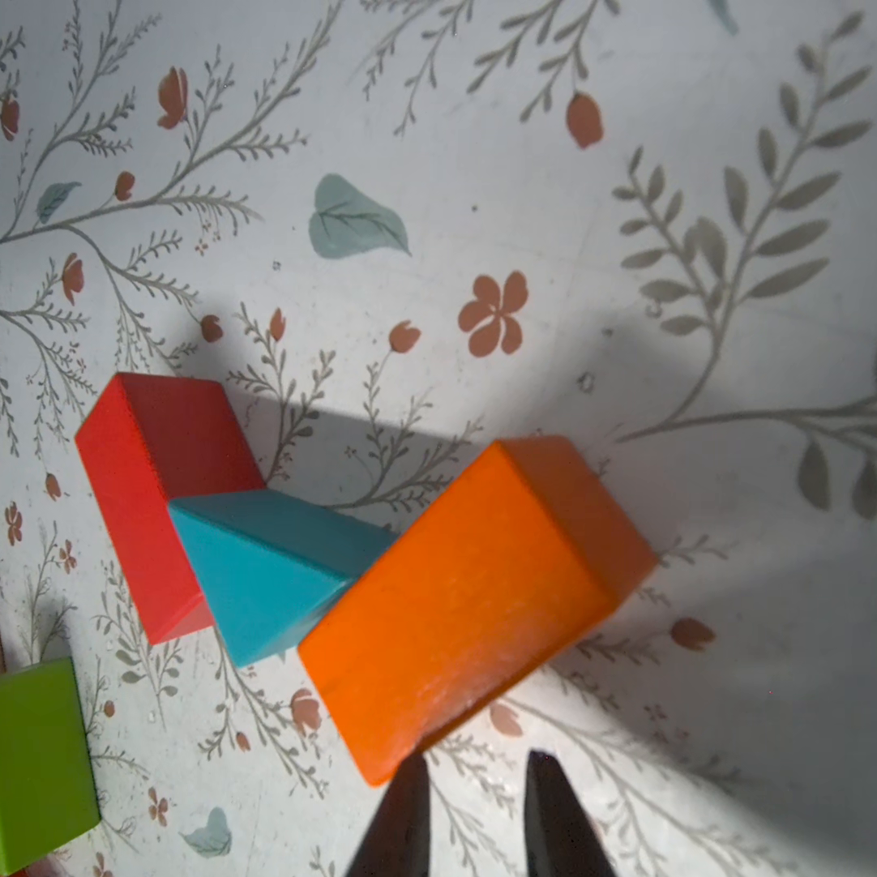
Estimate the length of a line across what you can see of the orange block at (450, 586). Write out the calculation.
True size: about 2.8 cm
Edges: (409, 529), (519, 679)
Size in pixels = sqrt((519 - 409)^2 + (679 - 529)^2) = 186 px
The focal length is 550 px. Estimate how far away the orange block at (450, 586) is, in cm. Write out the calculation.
Distance from the camera = focal length * true size / size in pixels = 550 * 2.8 / 186 = 8.3 cm
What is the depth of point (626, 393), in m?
0.101
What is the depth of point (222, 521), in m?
0.116
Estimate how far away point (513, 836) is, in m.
0.119
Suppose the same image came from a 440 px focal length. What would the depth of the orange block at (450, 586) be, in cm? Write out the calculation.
Distance from the camera = focal length * true size / size in pixels = 440 * 2.8 / 186 = 6.6 cm
